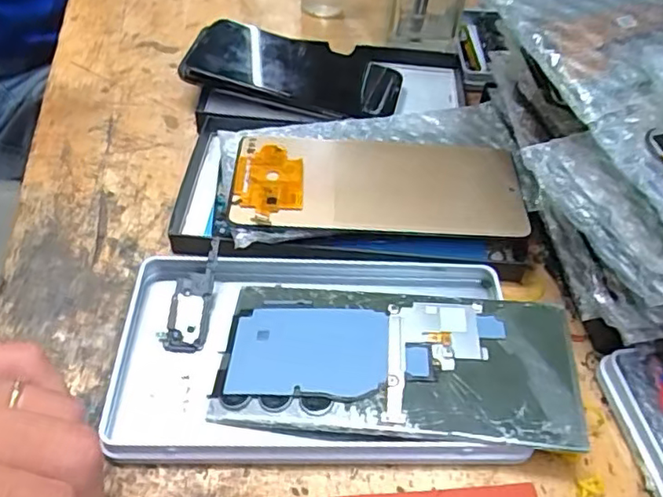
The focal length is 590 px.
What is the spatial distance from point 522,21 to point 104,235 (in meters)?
0.240

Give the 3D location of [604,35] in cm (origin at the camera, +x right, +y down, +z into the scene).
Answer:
(11.9, -9.2, 25.6)

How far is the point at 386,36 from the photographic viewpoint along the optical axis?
0.450 m

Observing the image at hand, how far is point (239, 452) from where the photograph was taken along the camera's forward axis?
242 mm

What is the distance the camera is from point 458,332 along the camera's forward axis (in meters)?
0.277

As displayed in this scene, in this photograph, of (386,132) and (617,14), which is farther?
(386,132)

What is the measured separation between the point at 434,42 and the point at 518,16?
0.172 metres

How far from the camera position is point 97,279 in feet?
1.012

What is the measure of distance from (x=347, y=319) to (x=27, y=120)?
1.804 feet

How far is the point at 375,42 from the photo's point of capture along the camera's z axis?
452mm

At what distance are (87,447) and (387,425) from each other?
4.65 inches

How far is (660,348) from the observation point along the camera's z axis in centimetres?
26.7

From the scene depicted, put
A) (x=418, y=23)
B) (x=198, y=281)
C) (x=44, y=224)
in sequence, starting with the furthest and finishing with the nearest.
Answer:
(x=418, y=23) > (x=44, y=224) > (x=198, y=281)

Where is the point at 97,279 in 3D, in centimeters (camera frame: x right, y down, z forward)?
(-12.1, 1.6, 30.9)

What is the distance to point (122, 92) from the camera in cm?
41.8

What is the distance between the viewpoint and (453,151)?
13.70 inches

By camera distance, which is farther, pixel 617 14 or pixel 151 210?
pixel 151 210

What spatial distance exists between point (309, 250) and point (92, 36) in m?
0.285

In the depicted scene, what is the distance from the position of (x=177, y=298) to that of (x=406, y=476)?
0.440 feet

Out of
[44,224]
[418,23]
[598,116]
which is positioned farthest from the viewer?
[418,23]

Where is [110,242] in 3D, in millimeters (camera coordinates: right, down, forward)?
(-121, -3, 327)

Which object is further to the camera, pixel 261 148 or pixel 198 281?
pixel 261 148

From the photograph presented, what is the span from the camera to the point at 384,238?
30.6 cm
